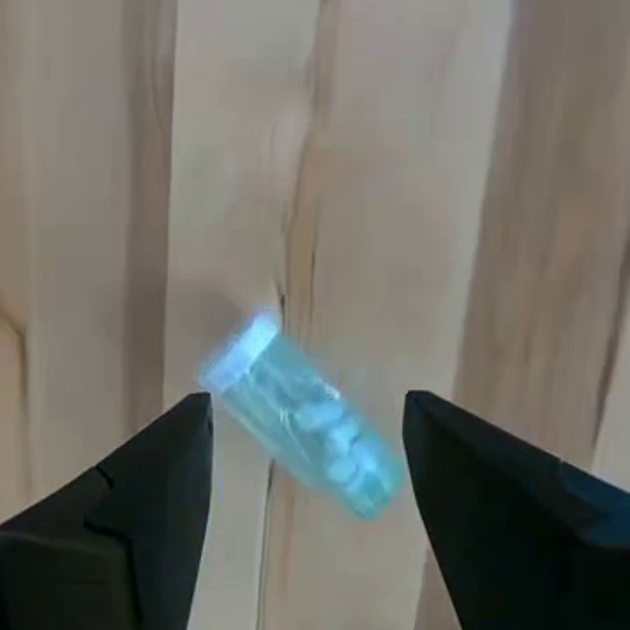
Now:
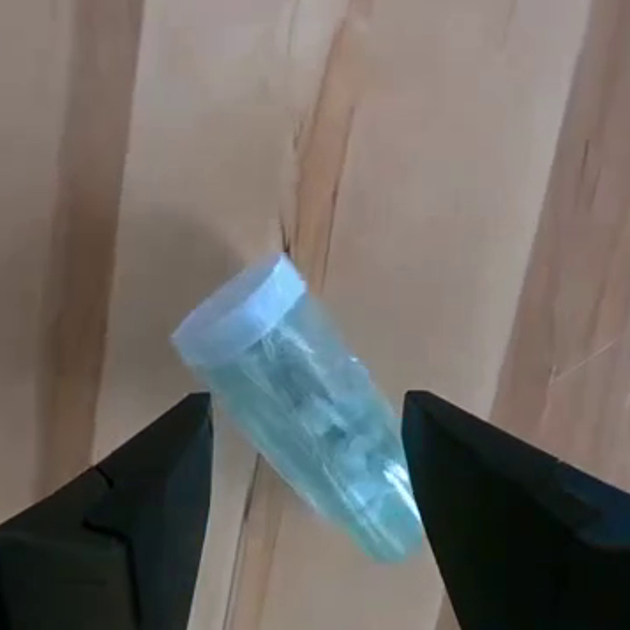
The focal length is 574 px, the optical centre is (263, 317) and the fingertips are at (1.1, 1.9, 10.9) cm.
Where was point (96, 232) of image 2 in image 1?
[152, 296]
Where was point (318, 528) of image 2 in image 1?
[322, 496]
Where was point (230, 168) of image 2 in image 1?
[237, 246]
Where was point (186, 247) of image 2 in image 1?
[208, 304]
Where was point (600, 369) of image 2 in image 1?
[539, 376]
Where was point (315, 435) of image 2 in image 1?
[298, 434]
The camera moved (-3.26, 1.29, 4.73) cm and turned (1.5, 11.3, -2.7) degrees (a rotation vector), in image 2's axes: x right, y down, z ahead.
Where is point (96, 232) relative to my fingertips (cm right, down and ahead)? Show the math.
Match in image 1: (152, 296)
Lens distortion: small
Without the rotation = (152, 296) rotated by (-1.5, -11.3, 2.7) degrees = (29, 302)
Disparity in y = 302 − 232 = 70 px
Pixels from centre = 302 − 317 = -15 px
Depth = (focal length × move down − pixels from centre × move ahead) / disparity = (574 × 1.29 − (-15) × 4.73) / 70 = (740.46 − (-70.95)) / 70 = 811.41 / 70 = 11.6 cm
Right of the camera = (x − centre x) × depth / focal length = (96 − 263) × 11.6 / 574 = -3.4 cm
Down from the camera = (y − centre y) × depth / focal length = (232 − 317) × 11.6 / 574 = -1.7 cm
Offset = (right, down, depth) − fingertips = (-3.4, -1.7, 11.6) − (1.1, 1.9, 10.9) = (-4.5, -3.6, 0.7) cm
Is that point where the fingertips would close? no
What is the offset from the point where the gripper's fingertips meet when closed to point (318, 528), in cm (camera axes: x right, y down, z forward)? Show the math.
Match in image 1: (322, 496)
Lens distortion: small
Without the rotation = (322, 496) rotated by (-1.5, -11.3, 2.7) degrees = (200, 513)
Disparity in x = 200 − 318 = -118 px
Pixels from centre = 200 − 263 = -63 px
Depth = (focal length × move right − pixels from centre × move ahead) / disparity = (574 × (-3.26) − (-63) × 4.73) / (-118) = (-1871.24 − (-297.99)) / (-118) = -1573.25 / (-118) = 13.3 cm
Right of the camera = (x − centre x) × depth / focal length = (318 − 263) × 13.3 / 574 = 1.3 cm
Down from the camera = (y − centre y) × depth / focal length = (528 − 317) × 13.3 / 574 = 4.9 cm
Offset = (right, down, depth) − fingertips = (1.3, 4.9, 13.3) − (1.1, 1.9, 10.9) = (0.2, 3.0, 2.4) cm
Is that point where the fingertips would close? no
